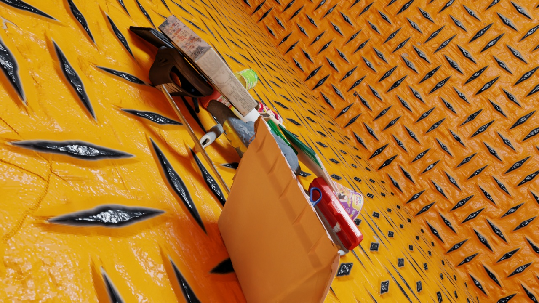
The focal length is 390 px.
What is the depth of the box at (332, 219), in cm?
99.0
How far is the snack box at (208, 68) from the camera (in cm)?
78.6
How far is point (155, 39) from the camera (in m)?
0.891
